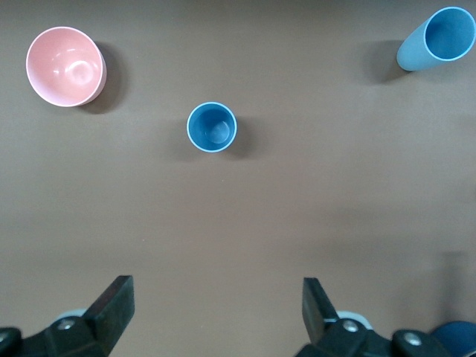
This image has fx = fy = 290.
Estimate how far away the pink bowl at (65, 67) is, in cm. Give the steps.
Actual size ≈ 13.5 cm
Edges: (66, 27), (66, 106)
Size in pixels = 106 - 27 = 79 px
Depth = focal length × actual size / size in pixels = 290 × 13.5 / 79 = 49.6 cm
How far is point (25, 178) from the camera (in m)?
0.576
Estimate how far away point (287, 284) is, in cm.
58.9
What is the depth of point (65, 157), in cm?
57.0
